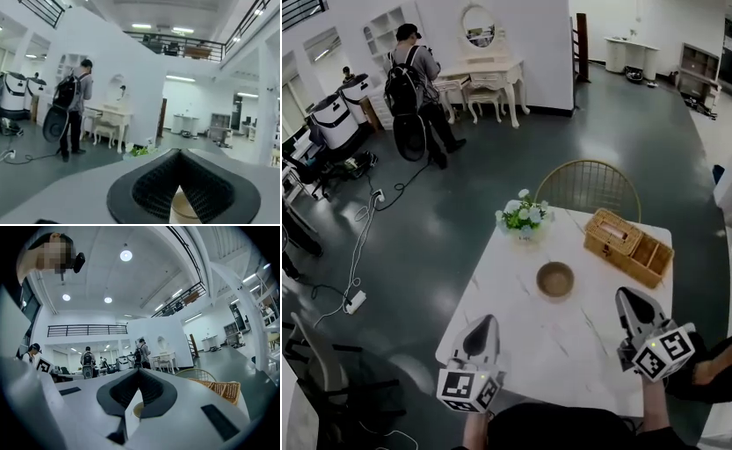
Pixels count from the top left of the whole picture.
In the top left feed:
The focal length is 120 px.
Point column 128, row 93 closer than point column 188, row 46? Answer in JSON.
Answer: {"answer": true}
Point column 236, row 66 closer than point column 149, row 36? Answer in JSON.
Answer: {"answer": true}
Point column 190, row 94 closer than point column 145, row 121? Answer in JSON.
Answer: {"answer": false}
